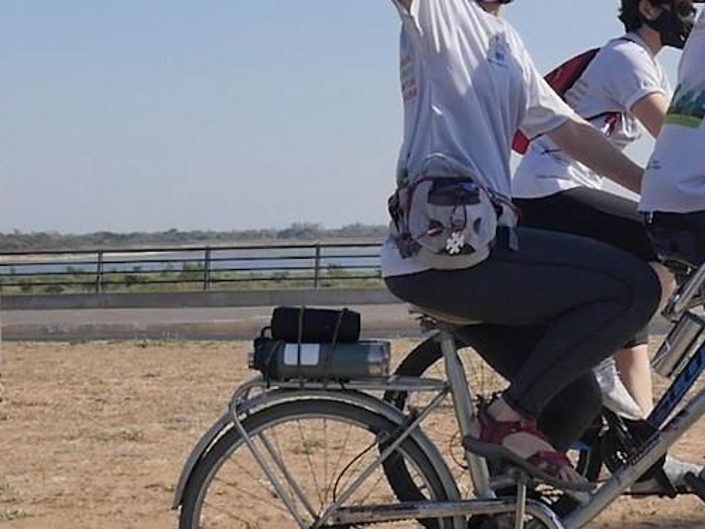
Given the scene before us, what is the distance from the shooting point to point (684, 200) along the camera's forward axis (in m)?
3.45

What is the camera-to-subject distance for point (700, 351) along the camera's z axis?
12.9 ft

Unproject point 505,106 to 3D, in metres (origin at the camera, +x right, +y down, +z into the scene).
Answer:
(0.39, -0.40, 3.76)

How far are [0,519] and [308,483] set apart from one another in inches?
103

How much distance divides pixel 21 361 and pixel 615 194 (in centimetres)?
1161

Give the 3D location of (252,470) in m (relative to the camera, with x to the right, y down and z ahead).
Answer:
(-0.27, 0.57, 4.19)

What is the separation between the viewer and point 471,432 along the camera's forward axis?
3.74 m

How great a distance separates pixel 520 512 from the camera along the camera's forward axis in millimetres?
3640

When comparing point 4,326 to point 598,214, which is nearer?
point 598,214

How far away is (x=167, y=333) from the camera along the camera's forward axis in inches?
742

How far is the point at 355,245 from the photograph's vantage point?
32206 millimetres

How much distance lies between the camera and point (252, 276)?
32.4 meters

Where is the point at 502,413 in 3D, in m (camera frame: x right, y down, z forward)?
(0.37, 0.37, 3.64)

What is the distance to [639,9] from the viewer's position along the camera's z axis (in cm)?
506

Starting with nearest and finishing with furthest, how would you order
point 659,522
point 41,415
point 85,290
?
point 659,522 < point 41,415 < point 85,290

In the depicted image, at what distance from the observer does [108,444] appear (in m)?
8.37

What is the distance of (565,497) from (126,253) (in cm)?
2917

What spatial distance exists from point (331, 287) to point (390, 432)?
27013 millimetres

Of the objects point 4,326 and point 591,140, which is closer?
point 591,140

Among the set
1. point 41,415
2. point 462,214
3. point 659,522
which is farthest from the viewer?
point 41,415

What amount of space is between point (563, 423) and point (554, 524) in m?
0.34

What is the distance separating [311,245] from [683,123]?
28679 mm

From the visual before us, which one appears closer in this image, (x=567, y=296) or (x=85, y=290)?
(x=567, y=296)
